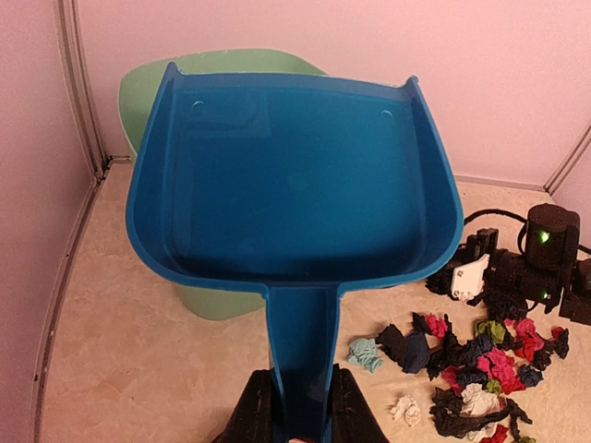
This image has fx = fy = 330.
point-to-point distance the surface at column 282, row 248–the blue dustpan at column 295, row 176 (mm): 27
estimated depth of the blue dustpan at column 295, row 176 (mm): 120
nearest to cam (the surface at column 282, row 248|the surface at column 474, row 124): surface at column 282, row 248
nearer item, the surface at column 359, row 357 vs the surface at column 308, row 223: surface at column 308, row 223
